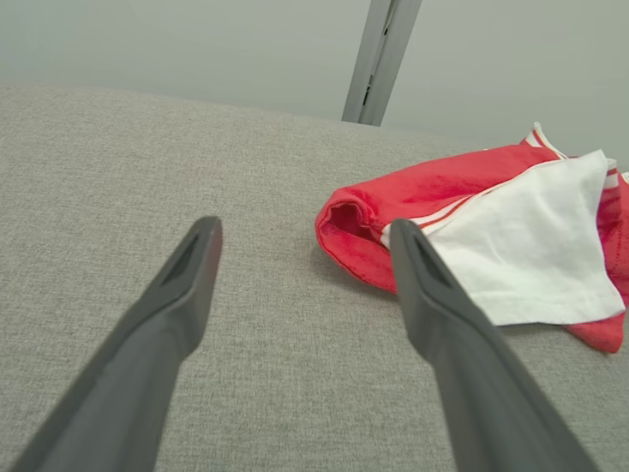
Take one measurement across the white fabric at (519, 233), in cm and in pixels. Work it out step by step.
True span ≈ 8.1 cm
Endpoints: (508, 181), (539, 322)
Apparent span = √((539 - 508)² + (322 - 181)²) = 144 px
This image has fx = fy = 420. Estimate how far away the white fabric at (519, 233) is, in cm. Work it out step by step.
Distance from the camera = focal length · true span / apparent span = 420 · 8.1 / 144 = 23.6 cm
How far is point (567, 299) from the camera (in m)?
0.242
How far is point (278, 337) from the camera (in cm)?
20.7
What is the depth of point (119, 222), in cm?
25.0
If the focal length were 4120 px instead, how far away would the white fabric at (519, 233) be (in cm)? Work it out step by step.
Distance from the camera = focal length · true span / apparent span = 4120 · 8.1 / 144 = 231.8 cm
